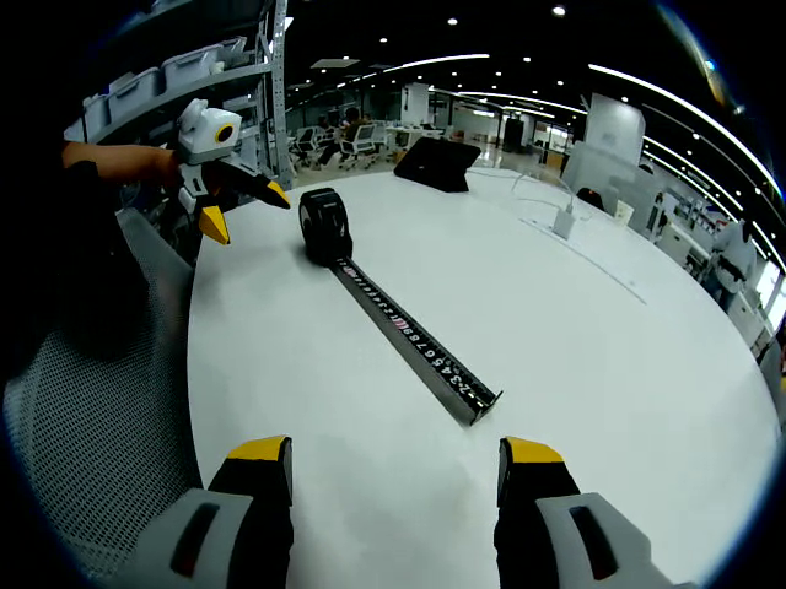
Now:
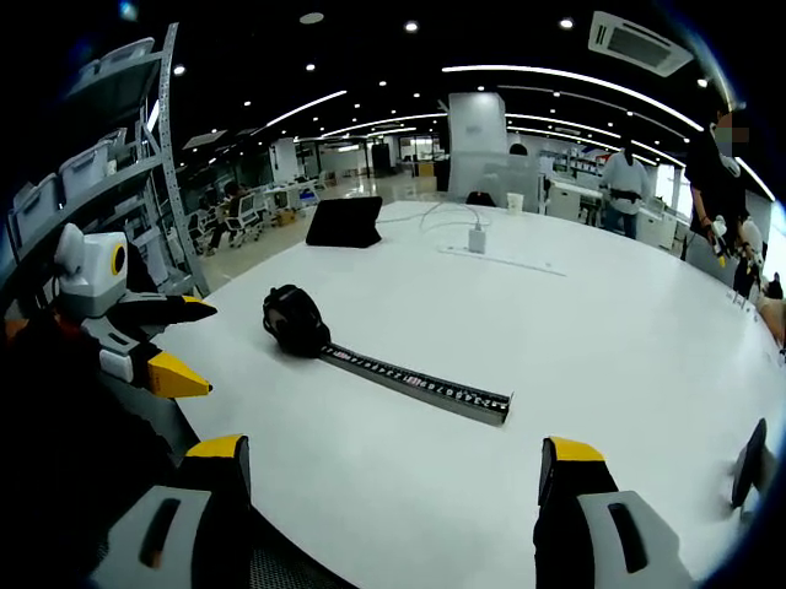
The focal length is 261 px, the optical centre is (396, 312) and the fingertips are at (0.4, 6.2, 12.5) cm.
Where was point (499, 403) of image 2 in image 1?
[478, 397]
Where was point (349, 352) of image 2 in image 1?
[359, 271]
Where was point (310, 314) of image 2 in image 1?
[333, 221]
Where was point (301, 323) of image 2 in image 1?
[323, 227]
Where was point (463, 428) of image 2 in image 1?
[426, 405]
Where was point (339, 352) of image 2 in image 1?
[350, 268]
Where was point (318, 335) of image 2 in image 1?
[338, 245]
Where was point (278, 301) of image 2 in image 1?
[309, 198]
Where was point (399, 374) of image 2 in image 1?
[391, 311]
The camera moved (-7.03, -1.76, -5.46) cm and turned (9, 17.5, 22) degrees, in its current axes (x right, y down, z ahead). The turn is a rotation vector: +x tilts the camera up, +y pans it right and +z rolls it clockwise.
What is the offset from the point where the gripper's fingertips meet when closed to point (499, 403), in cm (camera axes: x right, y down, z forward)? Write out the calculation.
In image 1: (478, 397)
Lens distortion: too large to triangulate
Depth ≈ 22.4 cm
Right of the camera ≈ 9.8 cm
Down from the camera ≈ 8.7 cm
From the fingertips = (right, down, depth) - fingertips = (9.8, 8.7, 22.4) - (0.4, 6.2, 12.5) = (9.4, 2.5, 9.9) cm
Between the fingers? no
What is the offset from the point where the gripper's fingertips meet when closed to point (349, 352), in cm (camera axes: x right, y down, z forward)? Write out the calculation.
In image 1: (359, 271)
Lens distortion: small
Corrected for the turn = (359, 271) rotated by (-9, -17.5, -22) degrees = (267, 344)
Parallax in x = 267 - 349 = -82 px
Pixels from centre = 267 - 396 = -129 px
Depth = (focal length · move right - pixels from centre · move ahead) / parallax = (261 · (-7.03) - (-129) · (-5.46)) / (-82) = (-1834.83 - 704.34) / (-82) = -2539.17 / (-82) = 31.0 cm
Right of the camera ≈ -5.7 cm
Down from the camera ≈ 4.9 cm
From the fingertips = (right, down, depth) - fingertips = (-5.7, 4.9, 31.0) - (0.4, 6.2, 12.5) = (-6.1, -1.3, 18.5) cm
Between the fingers? no
